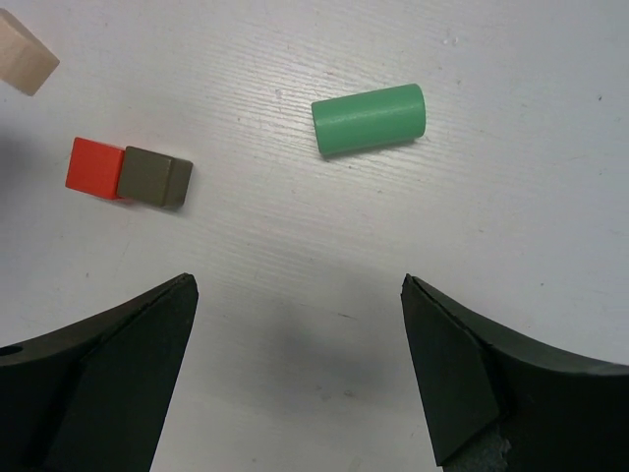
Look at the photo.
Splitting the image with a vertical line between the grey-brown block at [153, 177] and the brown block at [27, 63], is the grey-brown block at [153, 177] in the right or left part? right
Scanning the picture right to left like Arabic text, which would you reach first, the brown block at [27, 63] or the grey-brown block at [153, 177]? the grey-brown block
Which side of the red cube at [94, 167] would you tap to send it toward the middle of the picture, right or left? left
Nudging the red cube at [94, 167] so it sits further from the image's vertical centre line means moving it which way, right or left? left
